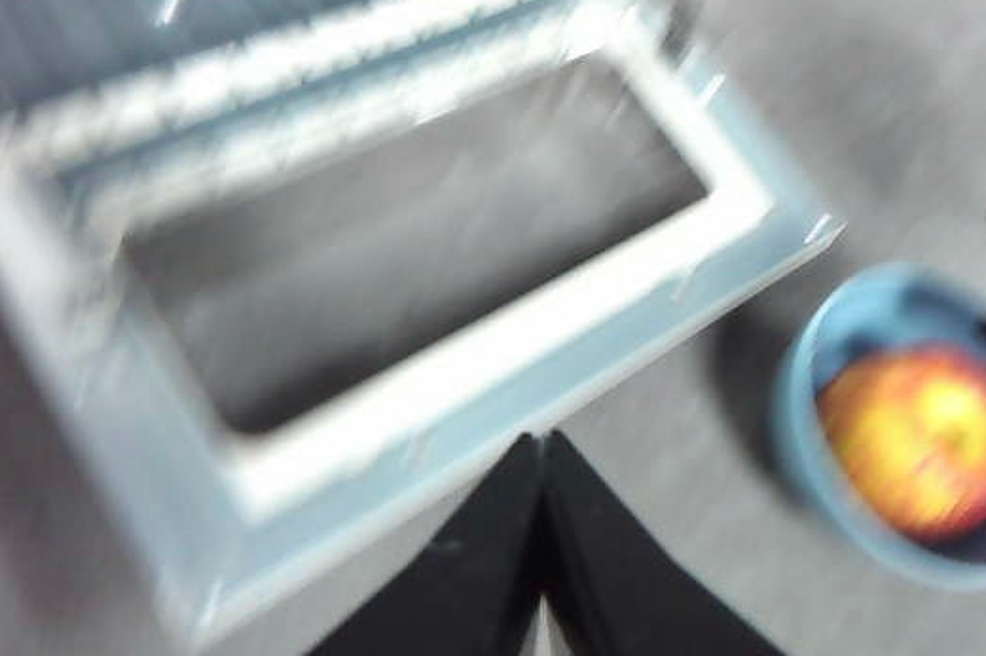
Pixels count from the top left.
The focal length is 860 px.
fingertips to the apple: 24.9 cm
the bowl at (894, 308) forward offset from the gripper tips along the gripper's pointing direction: 24.0 cm
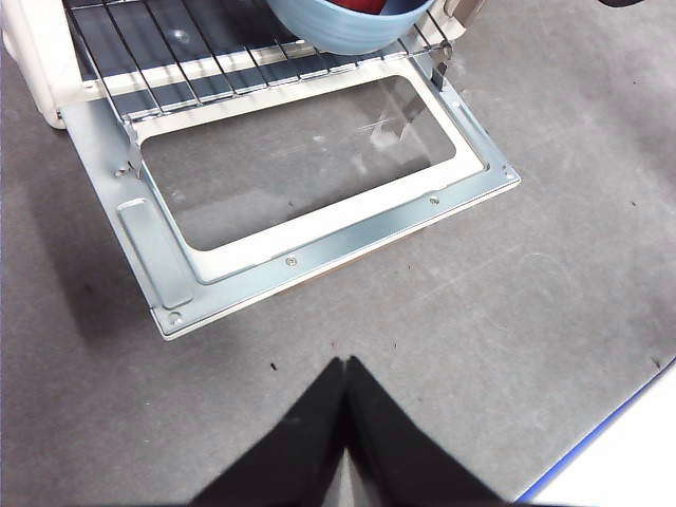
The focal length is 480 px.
fingertips to the bowl at (334, 29): 27.1 cm
the blue strip forward offset from the gripper tips along the gripper's pointing direction: 15.2 cm
